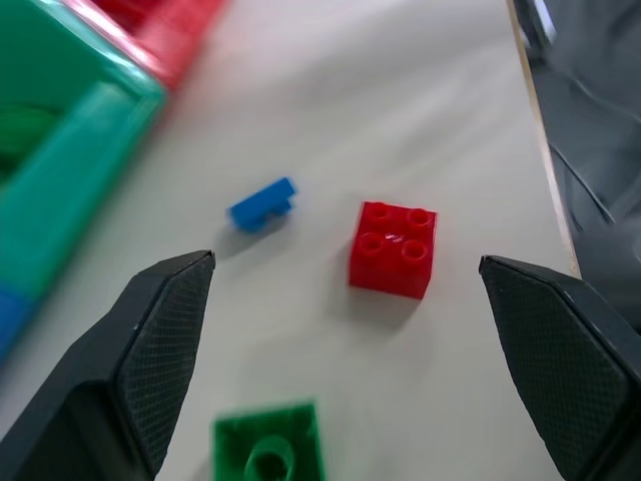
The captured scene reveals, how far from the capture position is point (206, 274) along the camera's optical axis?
9.8 centimetres

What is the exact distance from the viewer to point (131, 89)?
19.9 centimetres

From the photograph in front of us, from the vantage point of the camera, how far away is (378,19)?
10.88 inches

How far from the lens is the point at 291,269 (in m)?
0.17

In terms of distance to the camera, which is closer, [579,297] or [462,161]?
[579,297]

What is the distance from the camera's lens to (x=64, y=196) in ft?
0.55

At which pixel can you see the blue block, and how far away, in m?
[262, 203], 0.181 m

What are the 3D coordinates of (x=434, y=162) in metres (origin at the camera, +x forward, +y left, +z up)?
(0.193, -0.056, 0.039)

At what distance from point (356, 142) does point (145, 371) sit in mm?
167

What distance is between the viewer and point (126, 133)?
0.635 feet

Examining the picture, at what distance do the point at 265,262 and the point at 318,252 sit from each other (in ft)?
0.08

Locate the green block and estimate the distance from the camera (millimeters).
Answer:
[268, 451], 114 millimeters

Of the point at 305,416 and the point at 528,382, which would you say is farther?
the point at 305,416

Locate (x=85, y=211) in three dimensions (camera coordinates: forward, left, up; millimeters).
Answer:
(174, 104, 13)

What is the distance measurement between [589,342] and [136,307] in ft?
0.25

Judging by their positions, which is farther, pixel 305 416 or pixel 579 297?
pixel 305 416

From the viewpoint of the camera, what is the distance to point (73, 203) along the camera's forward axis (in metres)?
0.17

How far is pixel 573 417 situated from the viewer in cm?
6.7

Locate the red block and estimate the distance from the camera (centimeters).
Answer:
[393, 250], 15.6 centimeters

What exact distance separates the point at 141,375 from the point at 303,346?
0.10 metres
